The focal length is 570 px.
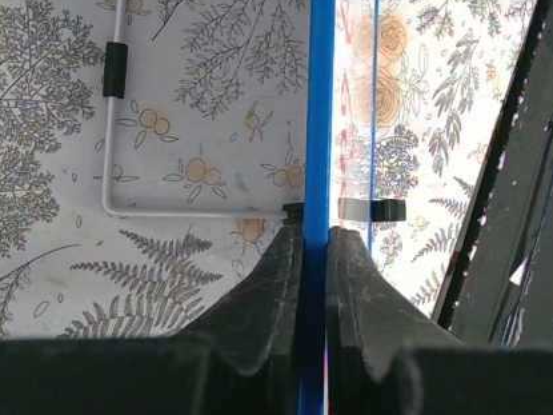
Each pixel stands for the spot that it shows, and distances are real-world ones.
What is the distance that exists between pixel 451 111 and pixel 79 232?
10.03 inches

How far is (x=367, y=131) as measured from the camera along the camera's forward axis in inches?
14.04

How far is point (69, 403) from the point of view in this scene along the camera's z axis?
3.3 centimetres

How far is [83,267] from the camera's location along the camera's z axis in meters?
0.290

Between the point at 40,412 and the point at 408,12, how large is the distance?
38.0cm

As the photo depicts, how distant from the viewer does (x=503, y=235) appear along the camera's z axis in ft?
1.388

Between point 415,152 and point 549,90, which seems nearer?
point 415,152

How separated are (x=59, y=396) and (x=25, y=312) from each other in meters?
0.271

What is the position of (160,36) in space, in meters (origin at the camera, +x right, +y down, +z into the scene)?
(-0.059, -0.089, 0.298)

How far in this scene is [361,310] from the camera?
89mm

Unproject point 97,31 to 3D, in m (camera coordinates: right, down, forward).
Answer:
(-0.087, -0.087, 0.284)

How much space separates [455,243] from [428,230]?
0.091ft

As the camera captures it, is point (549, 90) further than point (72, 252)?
Yes

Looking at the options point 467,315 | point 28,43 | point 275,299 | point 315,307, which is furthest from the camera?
point 467,315

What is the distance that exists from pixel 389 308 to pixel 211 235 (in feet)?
0.769

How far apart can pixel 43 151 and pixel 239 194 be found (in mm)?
102

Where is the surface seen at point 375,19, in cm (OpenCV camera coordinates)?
(6.4, -12.1, 35.6)

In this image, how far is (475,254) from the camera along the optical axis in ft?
1.348

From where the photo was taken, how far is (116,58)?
283 mm

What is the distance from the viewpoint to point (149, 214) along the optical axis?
0.301 metres

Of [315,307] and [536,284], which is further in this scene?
[536,284]

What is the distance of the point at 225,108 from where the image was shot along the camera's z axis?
1.038 feet

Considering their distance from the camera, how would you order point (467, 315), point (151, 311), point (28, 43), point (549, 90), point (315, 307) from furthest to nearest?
point (549, 90) → point (467, 315) → point (151, 311) → point (28, 43) → point (315, 307)
